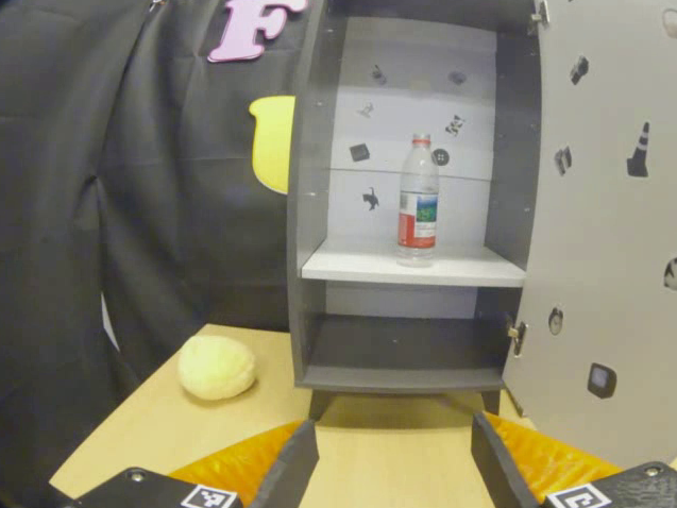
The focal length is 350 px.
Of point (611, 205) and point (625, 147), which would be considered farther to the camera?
point (611, 205)

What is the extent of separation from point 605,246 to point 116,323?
1.31 m

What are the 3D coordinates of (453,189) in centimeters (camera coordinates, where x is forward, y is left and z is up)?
(72.1, -25.6, 16.7)

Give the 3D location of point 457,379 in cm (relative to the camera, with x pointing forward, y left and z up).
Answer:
(52.3, -19.9, -25.0)

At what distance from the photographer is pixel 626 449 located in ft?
0.59

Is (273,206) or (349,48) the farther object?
(273,206)

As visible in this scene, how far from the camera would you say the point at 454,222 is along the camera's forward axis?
0.74 m

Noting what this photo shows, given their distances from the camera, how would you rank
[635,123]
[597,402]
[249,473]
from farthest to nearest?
[597,402]
[635,123]
[249,473]

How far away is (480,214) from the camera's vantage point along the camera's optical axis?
72.6 centimetres

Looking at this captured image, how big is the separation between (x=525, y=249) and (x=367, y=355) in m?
0.36

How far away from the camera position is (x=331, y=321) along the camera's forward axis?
77.0 cm

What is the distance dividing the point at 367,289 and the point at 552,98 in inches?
23.17

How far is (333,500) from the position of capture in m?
0.39

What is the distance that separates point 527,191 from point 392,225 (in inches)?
13.01

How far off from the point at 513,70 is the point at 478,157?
24.7 centimetres

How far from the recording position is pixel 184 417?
1.879 ft

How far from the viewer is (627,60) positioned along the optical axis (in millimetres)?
189

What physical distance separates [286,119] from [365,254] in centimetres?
52.9

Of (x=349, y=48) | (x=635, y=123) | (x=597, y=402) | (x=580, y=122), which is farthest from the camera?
(x=349, y=48)

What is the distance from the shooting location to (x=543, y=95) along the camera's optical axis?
1.280ft

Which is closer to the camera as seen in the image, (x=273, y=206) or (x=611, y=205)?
(x=611, y=205)

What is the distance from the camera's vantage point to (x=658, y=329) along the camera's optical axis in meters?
0.18

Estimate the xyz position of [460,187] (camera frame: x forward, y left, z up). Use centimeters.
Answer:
(71.7, -27.3, 17.3)
